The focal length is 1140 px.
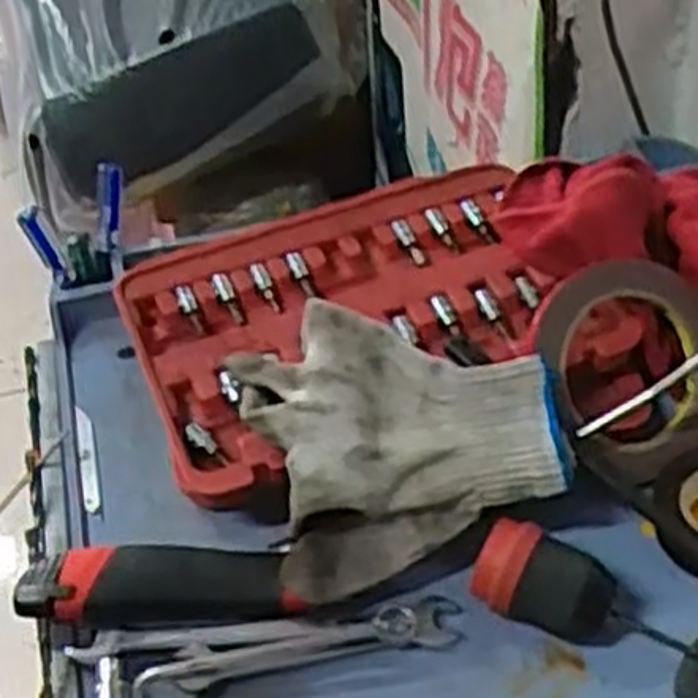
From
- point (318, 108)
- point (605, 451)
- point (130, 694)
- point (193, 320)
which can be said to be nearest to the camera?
point (130, 694)

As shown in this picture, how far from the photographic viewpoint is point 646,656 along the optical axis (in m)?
0.519

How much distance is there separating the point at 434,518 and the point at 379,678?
7.7cm

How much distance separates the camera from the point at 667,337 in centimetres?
60.9

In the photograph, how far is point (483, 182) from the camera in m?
0.707

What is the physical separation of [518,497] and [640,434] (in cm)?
9.7

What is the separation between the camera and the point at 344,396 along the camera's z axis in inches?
21.23

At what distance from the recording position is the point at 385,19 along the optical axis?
1.294 metres

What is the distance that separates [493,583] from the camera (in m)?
0.523

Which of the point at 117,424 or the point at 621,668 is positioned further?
the point at 117,424

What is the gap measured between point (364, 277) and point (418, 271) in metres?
0.034

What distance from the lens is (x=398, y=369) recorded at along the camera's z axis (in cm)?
55.0

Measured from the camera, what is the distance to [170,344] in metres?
0.644

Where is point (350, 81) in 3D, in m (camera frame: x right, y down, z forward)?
(0.002, -0.332, 1.411)

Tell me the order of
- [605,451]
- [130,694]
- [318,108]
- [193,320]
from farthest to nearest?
[318,108] → [193,320] → [605,451] → [130,694]

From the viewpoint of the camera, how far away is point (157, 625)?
534 millimetres

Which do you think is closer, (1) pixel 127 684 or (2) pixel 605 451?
(1) pixel 127 684

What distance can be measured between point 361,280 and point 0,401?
56.34 inches

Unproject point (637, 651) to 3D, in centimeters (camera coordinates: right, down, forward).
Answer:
(13.1, 13.8, 52.1)

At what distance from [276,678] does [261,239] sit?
0.266 meters

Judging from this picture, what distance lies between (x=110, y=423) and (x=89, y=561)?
0.398 feet

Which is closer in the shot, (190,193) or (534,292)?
(534,292)

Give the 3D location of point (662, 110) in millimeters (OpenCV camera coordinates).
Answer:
(223, -170, 810)
